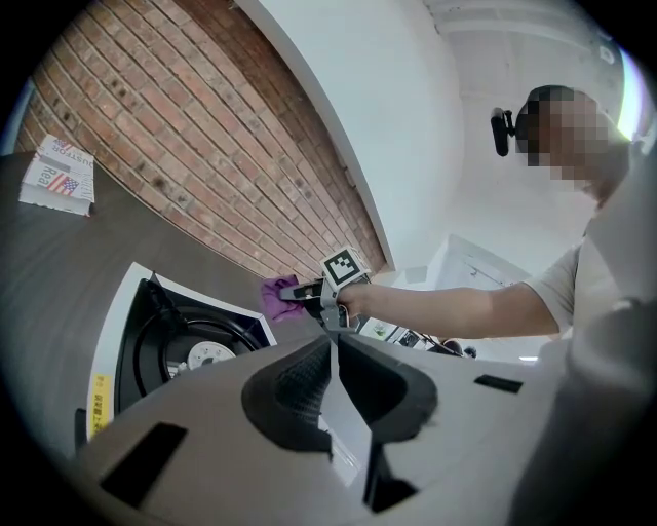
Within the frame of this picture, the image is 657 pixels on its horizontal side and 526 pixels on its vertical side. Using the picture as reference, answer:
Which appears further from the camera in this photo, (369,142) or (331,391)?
(369,142)

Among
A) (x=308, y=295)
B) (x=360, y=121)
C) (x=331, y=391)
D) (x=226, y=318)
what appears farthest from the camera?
(x=360, y=121)

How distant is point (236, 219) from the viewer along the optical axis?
0.542 m

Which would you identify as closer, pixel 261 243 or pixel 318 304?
pixel 318 304

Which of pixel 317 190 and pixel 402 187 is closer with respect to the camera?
pixel 317 190

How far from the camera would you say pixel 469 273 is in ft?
9.147

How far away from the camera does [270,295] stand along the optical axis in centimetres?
32.7

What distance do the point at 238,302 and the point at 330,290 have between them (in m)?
0.314

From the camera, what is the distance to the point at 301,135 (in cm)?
52.3

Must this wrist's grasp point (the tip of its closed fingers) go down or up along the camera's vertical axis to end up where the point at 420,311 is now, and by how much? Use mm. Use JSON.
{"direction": "down", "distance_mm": 45}

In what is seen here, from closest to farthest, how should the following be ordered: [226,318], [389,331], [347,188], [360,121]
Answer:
[226,318] < [360,121] < [347,188] < [389,331]

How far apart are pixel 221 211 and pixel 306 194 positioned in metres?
0.366

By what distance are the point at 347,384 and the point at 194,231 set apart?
65.6 cm

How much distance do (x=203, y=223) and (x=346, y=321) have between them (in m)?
0.583

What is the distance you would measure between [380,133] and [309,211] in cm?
49.9

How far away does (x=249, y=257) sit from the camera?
648mm

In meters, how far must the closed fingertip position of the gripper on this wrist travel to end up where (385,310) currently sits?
0.202

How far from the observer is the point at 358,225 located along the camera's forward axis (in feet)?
3.265

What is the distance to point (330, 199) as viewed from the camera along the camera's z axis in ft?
2.522

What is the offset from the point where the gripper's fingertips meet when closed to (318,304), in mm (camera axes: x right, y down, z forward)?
(-33, 42, 209)

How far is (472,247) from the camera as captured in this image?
4.162 feet

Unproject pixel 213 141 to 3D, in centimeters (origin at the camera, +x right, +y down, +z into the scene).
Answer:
(-38.6, -39.0, 36.2)

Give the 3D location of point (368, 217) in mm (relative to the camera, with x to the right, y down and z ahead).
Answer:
(252, -285, 1011)

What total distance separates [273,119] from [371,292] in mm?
661

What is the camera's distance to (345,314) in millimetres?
301

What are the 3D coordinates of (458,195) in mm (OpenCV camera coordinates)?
(1568, -784, 1510)

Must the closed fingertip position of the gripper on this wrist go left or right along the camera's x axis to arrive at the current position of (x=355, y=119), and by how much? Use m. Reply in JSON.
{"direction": "right", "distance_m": 0.090}
